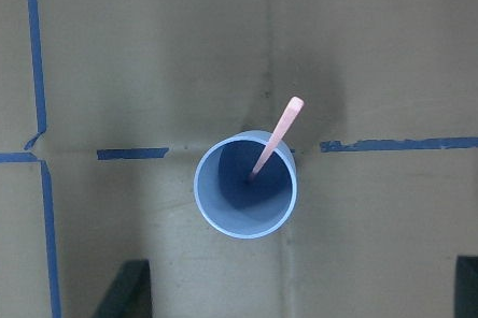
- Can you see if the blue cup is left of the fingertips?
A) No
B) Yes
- B
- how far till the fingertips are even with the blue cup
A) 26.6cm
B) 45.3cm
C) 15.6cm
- A
